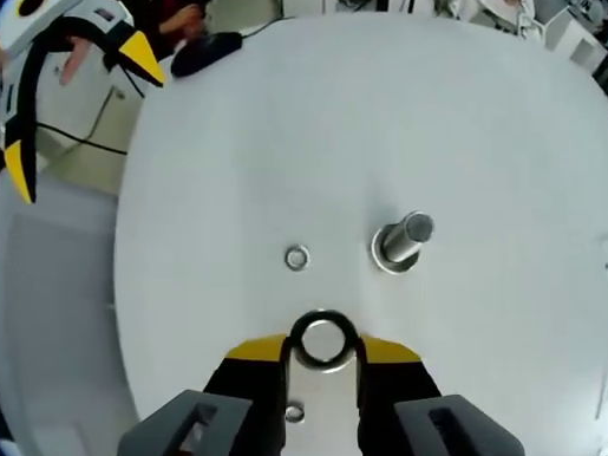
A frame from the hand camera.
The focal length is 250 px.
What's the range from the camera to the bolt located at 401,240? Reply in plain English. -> Relative to the camera, the bolt located at 401,240 sits at a depth of 0.125 m.
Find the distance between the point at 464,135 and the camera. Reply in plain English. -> The distance between the lens and the point at 464,135 is 0.202 m.
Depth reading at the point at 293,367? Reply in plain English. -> The point at 293,367 is at a depth of 0.162 m.
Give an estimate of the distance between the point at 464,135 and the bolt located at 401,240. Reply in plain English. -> The straight-line distance between the point at 464,135 and the bolt located at 401,240 is 0.168 m.
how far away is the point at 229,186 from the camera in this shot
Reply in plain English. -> Seen from the camera, the point at 229,186 lies at a depth of 0.211 m.
